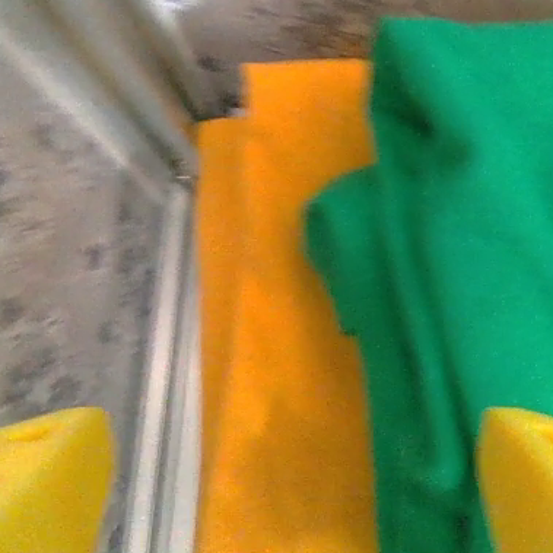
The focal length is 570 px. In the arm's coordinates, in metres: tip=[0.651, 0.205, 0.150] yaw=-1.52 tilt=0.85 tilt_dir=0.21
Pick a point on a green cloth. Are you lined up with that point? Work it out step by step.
Green cloth: at (537, 247)
Going straight down, the gripper lands at: (342, 449)
Gap right in the image ≈ 0.050 m
Gap up in the image ≈ 0.042 m
Image right, in the arm's axes = (cos(yaw), sin(yaw)) = (cos(-1.52), sin(-1.52)) = (0.051, -0.999)
Image up, in the arm's axes = (-sin(yaw), cos(yaw)) = (0.999, 0.051)
Move = gap right * image right + gap up * image up = 0.050 * (0.051, -0.999) + 0.042 * (0.999, 0.051) = (0.045, -0.048) m
New position = tip + move = (0.651, 0.205) + (0.045, -0.048) = (0.696, 0.157) m
Distance to move = sqrt(0.045^2 + (-0.048)^2) = 0.066 m
Lined up (within 0.02 m)? 0.066 >= 0.02, so no
